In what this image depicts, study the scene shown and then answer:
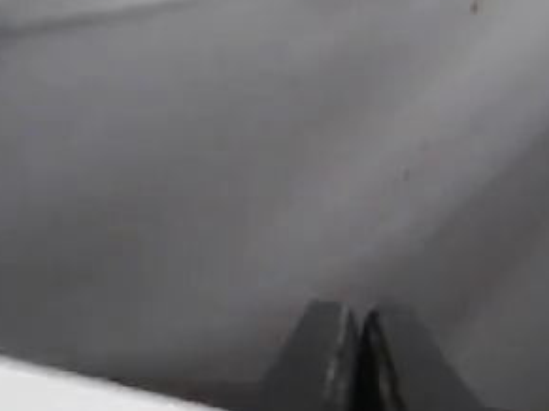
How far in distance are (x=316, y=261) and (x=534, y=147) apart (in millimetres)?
351

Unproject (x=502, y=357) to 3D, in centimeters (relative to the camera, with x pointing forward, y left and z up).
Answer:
(140.8, -34.8, -23.1)

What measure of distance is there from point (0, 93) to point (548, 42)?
67.6 cm

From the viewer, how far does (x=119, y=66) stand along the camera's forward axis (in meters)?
1.153

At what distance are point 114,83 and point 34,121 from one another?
123 mm

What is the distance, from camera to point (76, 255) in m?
1.357

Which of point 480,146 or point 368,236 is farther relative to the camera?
point 368,236

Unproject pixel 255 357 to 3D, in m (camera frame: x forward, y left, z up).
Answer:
(1.469, 0.028, -0.236)

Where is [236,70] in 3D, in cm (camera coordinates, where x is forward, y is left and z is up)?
(114.2, 4.6, 16.6)

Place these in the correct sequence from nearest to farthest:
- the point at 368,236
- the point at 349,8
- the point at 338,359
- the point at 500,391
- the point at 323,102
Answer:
the point at 338,359 < the point at 349,8 < the point at 323,102 < the point at 368,236 < the point at 500,391

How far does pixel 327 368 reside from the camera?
0.319ft

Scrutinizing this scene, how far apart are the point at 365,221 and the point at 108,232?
0.358 meters

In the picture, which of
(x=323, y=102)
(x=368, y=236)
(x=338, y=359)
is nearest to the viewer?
(x=338, y=359)

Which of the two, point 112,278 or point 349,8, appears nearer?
point 349,8

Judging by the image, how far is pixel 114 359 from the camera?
1.496 m

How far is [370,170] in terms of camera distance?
121.8 centimetres

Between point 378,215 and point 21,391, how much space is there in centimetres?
66.0

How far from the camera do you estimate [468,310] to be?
1.356 metres

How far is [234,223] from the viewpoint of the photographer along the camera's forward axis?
129.5 centimetres

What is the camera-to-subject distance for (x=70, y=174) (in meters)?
1.263

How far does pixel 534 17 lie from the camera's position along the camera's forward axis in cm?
106.2

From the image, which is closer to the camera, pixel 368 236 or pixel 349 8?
pixel 349 8

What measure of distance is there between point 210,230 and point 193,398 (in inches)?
14.65
